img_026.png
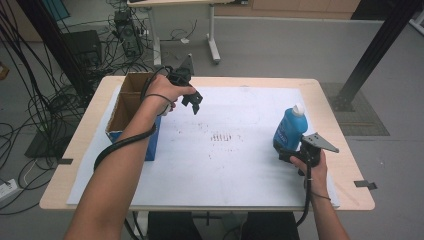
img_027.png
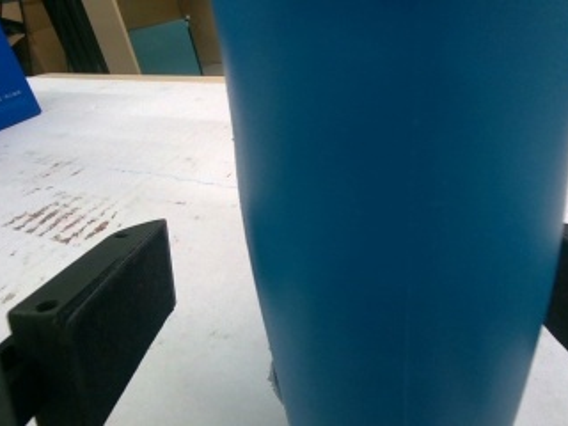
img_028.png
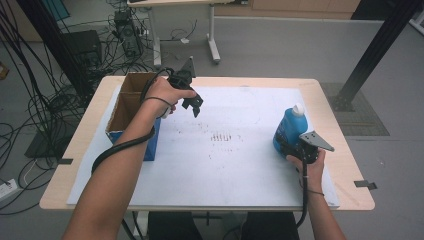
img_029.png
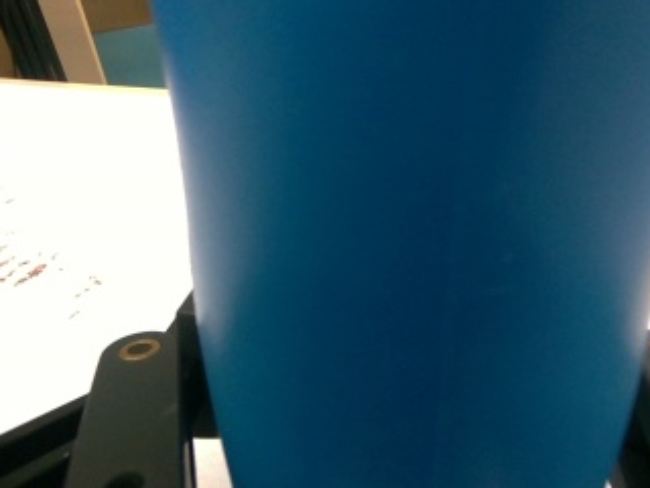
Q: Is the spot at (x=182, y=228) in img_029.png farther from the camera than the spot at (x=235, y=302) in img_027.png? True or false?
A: True
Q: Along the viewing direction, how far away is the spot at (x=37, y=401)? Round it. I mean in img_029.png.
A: 6 inches
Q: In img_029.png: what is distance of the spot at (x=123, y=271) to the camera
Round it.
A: 8 inches
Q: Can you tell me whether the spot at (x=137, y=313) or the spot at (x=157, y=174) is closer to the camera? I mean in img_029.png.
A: The spot at (x=137, y=313)
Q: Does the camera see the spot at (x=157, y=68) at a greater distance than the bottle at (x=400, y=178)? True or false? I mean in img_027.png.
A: True
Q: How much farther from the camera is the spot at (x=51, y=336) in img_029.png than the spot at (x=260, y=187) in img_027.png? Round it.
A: 5 inches
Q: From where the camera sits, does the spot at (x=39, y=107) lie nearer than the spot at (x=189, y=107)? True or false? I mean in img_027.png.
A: False
